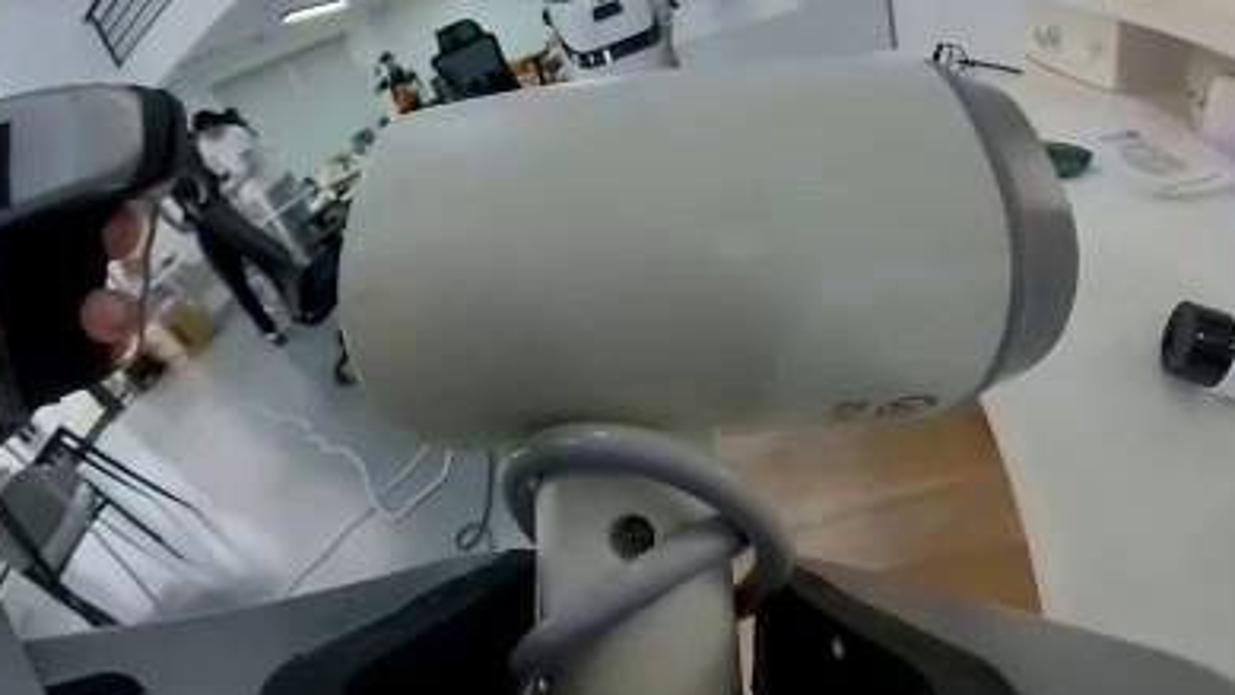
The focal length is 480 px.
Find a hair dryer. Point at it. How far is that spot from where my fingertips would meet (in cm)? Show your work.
Where the fingertips would meet: at (604, 549), depth ≈ 10.7 cm
Hair dryer: at (687, 261), depth ≈ 7.0 cm
Forward = object depth - fingertip depth = 7.0 - 10.7 = -3.7 cm
Right of the fingertips ≈ 1.5 cm
Down from the fingertips ≈ -6.2 cm
Distance = √(forward² + right² + down²) = √((-3.7)² + 1.5² + (-6.2)²) = 7.4 cm
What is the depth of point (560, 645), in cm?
6.9
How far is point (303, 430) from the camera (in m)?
1.810
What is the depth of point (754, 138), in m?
0.071
